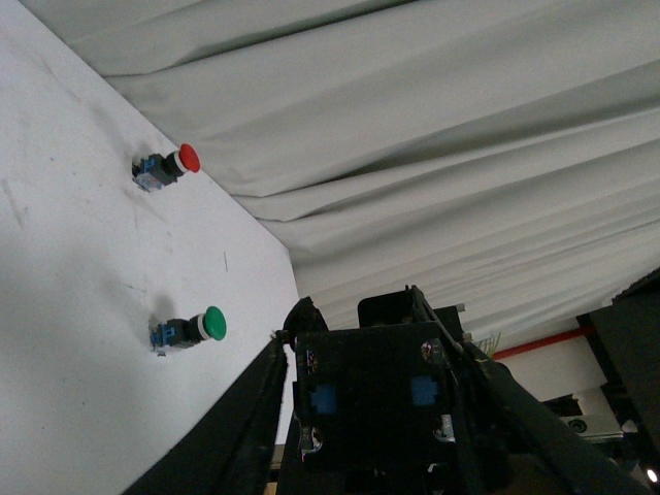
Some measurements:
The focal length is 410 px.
<question>Using depth, how far is the red-capped button at pixel [169, 165] from the green-capped button at pixel [190, 327], in centimetres? No need to be exact. Answer in a sentence.</question>
<answer>It's about 20 centimetres.</answer>
<question>How far does the green-capped button at pixel [190, 327] lie from the point of view of this shot, in centimetres? No need to be exact. Answer in a sentence.</question>
<answer>It's about 44 centimetres away.</answer>
<question>Estimate, in the real 3D scene, the distance from the surface at [444, 224] to the surface at [484, 411]. [centimetres] No need to be exact. Tell me briefly.</question>
<answer>Around 100 centimetres, point to point.</answer>
<question>Tell me the distance between the camera and the red-capped button at pixel [169, 165]. [centimetres] No need to be exact. Tell me briefly.</question>
<answer>Looks like 50 centimetres.</answer>
<question>Quick one: the surface at [444, 224] nearer the lens than the surface at [160, 83]?</question>
<answer>No.</answer>
<question>What's the length of the vector from the surface at [103, 147] to the surface at [160, 83], in centimetres? No need to be exact. Tell me briefly.</question>
<answer>Roughly 11 centimetres in a straight line.</answer>
<question>how far the surface at [129, 333] from the surface at [218, 188]
[centimetres] No need to be exact. Tell me briefly.</question>
<answer>Somewhere around 39 centimetres.</answer>
<question>depth check: the surface at [484, 411] vs the surface at [218, 188], which is farther
Tell me briefly.</question>
<answer>The surface at [218, 188], by depth.</answer>
